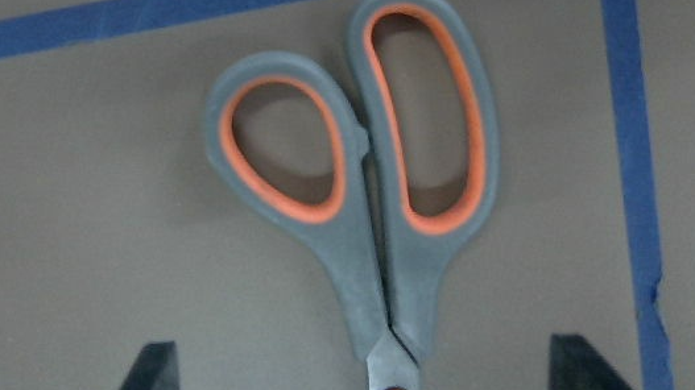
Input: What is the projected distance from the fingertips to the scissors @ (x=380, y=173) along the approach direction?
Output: Something like 0.012 metres.
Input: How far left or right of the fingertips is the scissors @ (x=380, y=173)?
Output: It comes to 0.006 metres right.
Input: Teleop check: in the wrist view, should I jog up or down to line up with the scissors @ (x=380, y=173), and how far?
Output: Jog 0.046 metres up.
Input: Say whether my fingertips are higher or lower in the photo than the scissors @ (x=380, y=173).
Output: The fingertips are lower in the photo.
